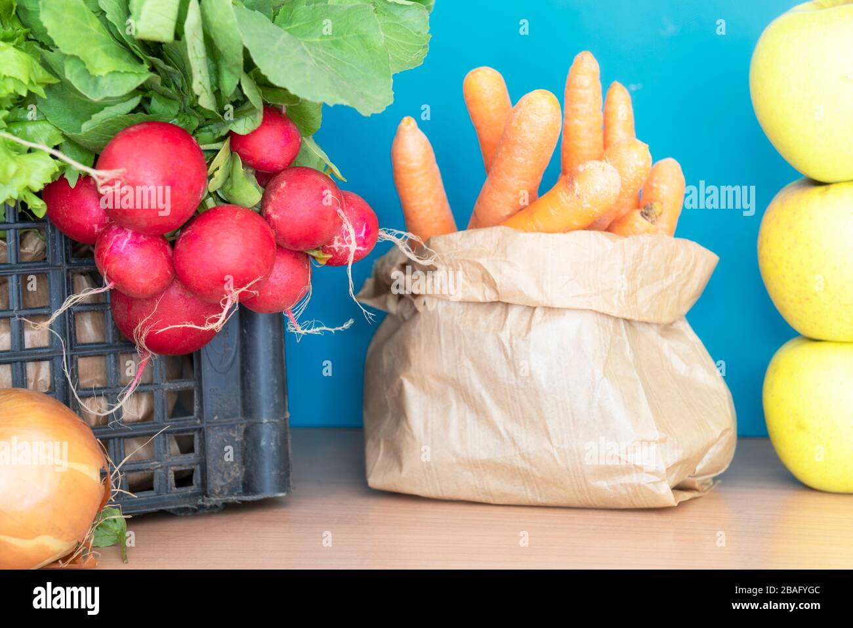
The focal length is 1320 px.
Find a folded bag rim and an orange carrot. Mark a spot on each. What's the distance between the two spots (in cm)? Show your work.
Folded bag rim: pixel (550, 273), depth: about 60.2 cm
Orange carrot: pixel (520, 159), depth: about 63.3 cm
Offset in the image plane: about 5.7 cm
Depth offset = 63.3 - 60.2 = 3.1 cm
Straight-line distance = sqrt(offset in the image plane^2 + depth offset^2) = sqrt(5.7^2 + 3.1^2) = 6.5 cm
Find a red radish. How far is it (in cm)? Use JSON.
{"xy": [153, 178], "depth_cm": 51.2}
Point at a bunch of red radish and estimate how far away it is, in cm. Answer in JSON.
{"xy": [207, 238], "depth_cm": 53.0}
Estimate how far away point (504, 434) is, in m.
0.607
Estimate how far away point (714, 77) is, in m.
0.756
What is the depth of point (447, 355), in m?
0.617
